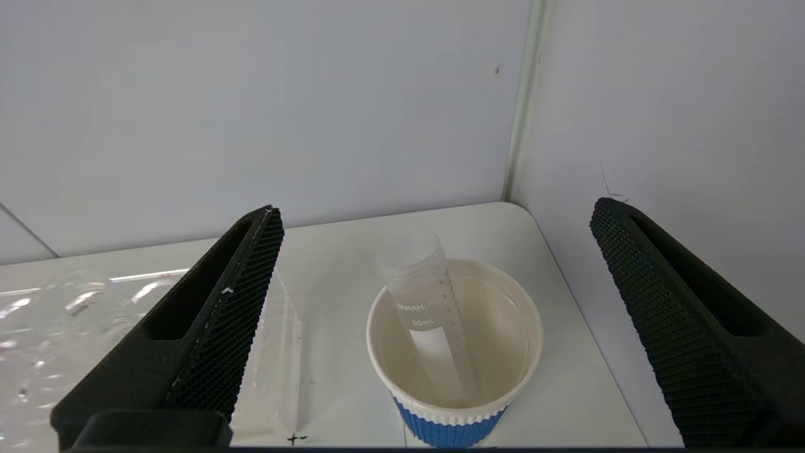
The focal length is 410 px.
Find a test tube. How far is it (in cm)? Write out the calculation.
Position in the image: (423, 318)
Opposite edges: (408, 332), (458, 312)
Span in pixels = √((458 − 408)² + (332 − 312)²) = 54 px
Actual span ≈ 2.6 cm
Distance from the camera = focal length × actual span ÷ span in pixels = 410 × 2.6 ÷ 54 = 19.7 cm
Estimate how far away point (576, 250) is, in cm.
27.7
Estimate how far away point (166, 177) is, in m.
0.311
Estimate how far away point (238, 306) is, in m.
0.094
